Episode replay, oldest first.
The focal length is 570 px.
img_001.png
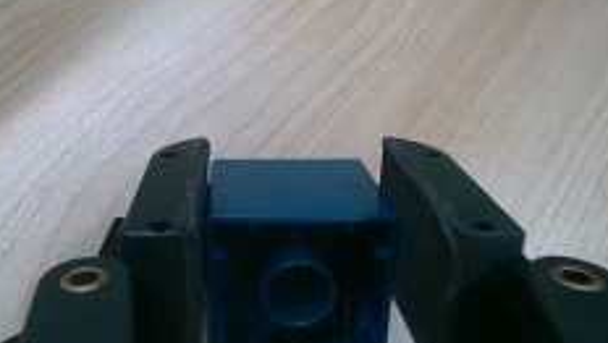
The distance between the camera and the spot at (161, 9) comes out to 15 centimeters.
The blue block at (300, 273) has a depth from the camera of 9 centimeters.
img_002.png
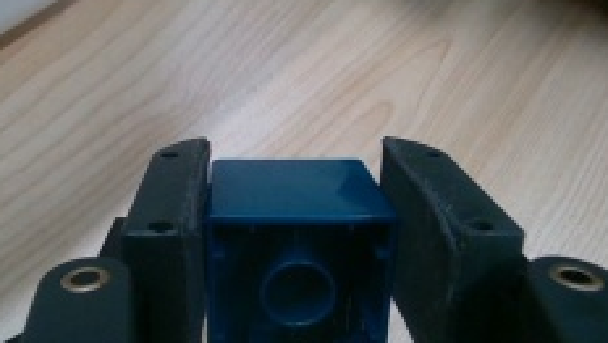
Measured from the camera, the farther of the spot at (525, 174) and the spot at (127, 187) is the spot at (525, 174).
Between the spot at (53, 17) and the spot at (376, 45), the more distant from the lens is the spot at (376, 45).
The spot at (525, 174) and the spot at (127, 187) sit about 15 centimeters from each other.
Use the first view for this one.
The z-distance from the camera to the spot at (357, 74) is 15 centimeters.
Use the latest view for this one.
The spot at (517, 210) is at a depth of 22 centimeters.
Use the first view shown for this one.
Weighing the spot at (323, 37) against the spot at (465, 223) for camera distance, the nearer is the spot at (465, 223).
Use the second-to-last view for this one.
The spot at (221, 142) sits 13 centimeters from the camera.
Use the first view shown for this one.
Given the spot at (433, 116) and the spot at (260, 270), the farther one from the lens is the spot at (433, 116).
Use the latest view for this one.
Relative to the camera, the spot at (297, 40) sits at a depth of 23 centimeters.
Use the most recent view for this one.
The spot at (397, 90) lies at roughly 23 centimeters from the camera.
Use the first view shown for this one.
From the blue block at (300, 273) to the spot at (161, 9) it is 9 centimeters.
